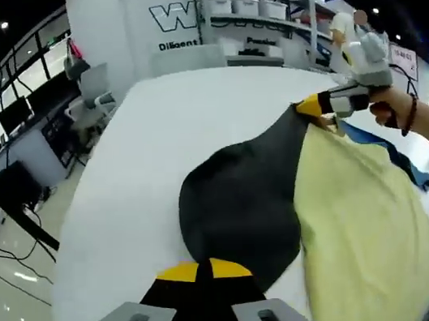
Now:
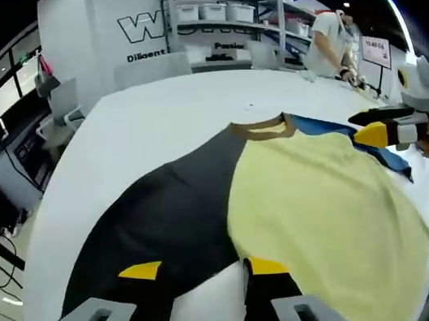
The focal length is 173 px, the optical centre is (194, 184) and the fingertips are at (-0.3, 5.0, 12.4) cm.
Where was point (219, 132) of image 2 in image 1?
[267, 129]
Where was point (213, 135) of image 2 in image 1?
[259, 131]
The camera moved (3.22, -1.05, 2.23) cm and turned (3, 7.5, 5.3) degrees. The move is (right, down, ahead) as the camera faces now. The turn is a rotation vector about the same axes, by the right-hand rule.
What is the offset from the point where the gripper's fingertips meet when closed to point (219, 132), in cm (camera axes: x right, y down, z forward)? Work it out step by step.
In image 1: (267, 129)
Lens distortion: too large to triangulate
Depth ≈ 28.2 cm
Right of the camera ≈ 4.2 cm
Down from the camera ≈ -8.9 cm
Offset = (right, down, depth) − fingertips = (4.2, -8.9, 28.2) − (-0.3, 5.0, 12.4) = (4.5, -13.9, 15.8) cm
Between the fingers? no
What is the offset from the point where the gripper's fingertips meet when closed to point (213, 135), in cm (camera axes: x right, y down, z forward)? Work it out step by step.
In image 1: (259, 131)
Lens distortion: too large to triangulate
Depth ≈ 28.8 cm
Right of the camera ≈ 3.3 cm
Down from the camera ≈ -8.5 cm
Offset = (right, down, depth) − fingertips = (3.3, -8.5, 28.8) − (-0.3, 5.0, 12.4) = (3.6, -13.5, 16.4) cm
Between the fingers? no
